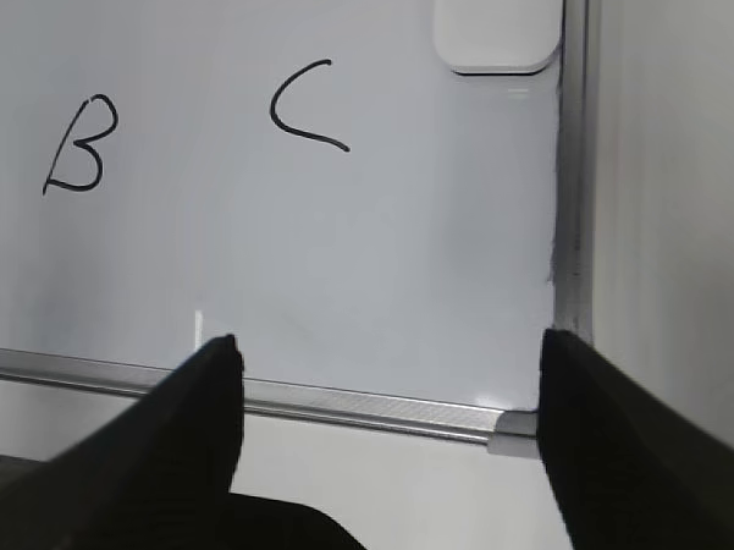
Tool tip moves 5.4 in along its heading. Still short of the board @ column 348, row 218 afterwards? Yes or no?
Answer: yes
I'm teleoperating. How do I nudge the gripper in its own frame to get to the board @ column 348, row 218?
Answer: left 18 mm, down 48 mm, forward 208 mm
